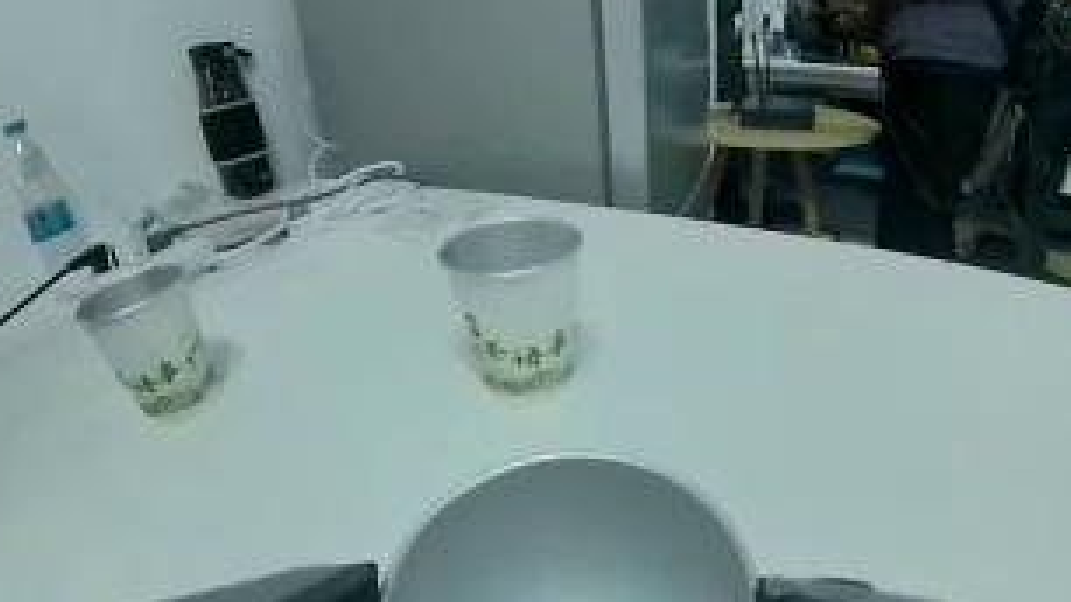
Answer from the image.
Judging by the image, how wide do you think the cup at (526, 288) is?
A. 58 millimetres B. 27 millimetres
A
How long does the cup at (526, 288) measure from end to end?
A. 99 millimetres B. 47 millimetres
A
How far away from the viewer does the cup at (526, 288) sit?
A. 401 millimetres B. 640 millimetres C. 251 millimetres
C
